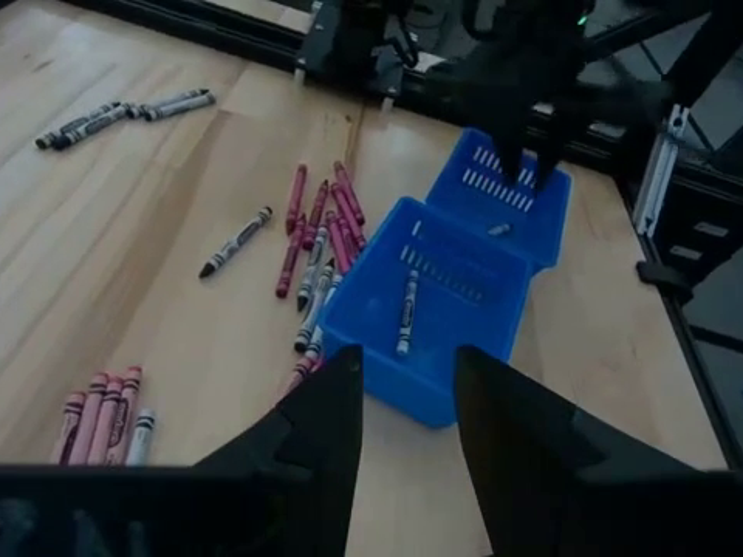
Which side, left or right, should the arm veer to avoid clipping the pink crayon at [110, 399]? Answer: Right
Suppose another picture is butted against this photo's right edge. Is the pink crayon nearer that shared border than the opposite edge? Answer: No
